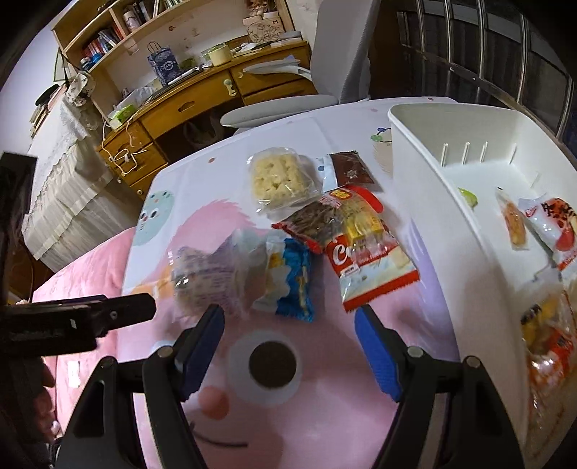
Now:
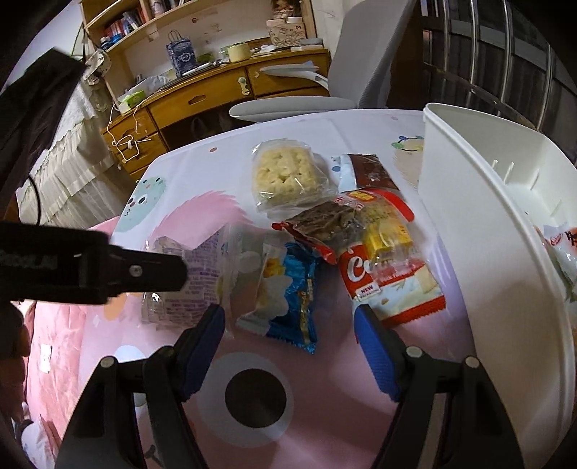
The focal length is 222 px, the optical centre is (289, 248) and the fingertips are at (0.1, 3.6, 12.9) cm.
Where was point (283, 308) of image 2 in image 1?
[286, 291]
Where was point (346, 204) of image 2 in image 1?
[328, 203]
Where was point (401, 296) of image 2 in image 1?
[378, 272]
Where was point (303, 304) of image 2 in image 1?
[300, 286]
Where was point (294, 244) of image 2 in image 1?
[291, 239]
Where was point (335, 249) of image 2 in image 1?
[321, 241]
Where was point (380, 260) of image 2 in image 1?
[358, 246]
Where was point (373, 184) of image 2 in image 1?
[351, 181]
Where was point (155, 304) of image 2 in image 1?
[186, 300]
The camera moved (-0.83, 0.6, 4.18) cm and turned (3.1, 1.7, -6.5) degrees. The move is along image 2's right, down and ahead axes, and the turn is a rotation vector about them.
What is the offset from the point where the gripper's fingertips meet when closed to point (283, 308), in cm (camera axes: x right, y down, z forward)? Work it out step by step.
Match in image 1: (286, 291)
Lens distortion: small
Corrected for the turn = (286, 291) rotated by (-3.1, -1.7, 6.5) degrees = (274, 303)
Parallax in x = 274 − 283 = -9 px, too small to triangulate
Depth ≈ 12.5 cm
Right of the camera = (x − centre x) × depth ÷ focal length = (283 − 289) × 12.5 ÷ 222 = -0.3 cm
Down from the camera = (y − centre y) × depth ÷ focal length = (308 − 248) × 12.5 ÷ 222 = 3.4 cm
From the fingertips = (right, down, depth) − fingertips = (-0.3, 3.4, 12.5) − (0.1, 3.6, 12.9) = (-0.4, -0.2, -0.4) cm
Would closing now pinch that exact spot? yes
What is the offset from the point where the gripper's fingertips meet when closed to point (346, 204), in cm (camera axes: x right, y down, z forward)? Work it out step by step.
Match in image 1: (328, 203)
Lens distortion: small
Corrected for the turn = (328, 203) rotated by (-3.1, -1.7, 6.5) degrees = (325, 220)
Parallax in x = 325 − 346 = -21 px
Pixels from centre = 325 − 289 = 36 px
Depth = (focal length × move right − pixels from centre × move ahead) ÷ parallax = (222 × (-0.83) − 36 × 4.18) ÷ (-21) = (-184.26 − 150.48) ÷ (-21) = -334.74 ÷ (-21) = 15.9 cm
Right of the camera ≈ 4.2 cm
Down from the camera ≈ -3.3 cm
From the fingertips = (right, down, depth) − fingertips = (4.2, -3.3, 15.9) − (0.1, 3.6, 12.9) = (4.1, -6.9, 3.0) cm
Would closing now pinch that exact spot? no
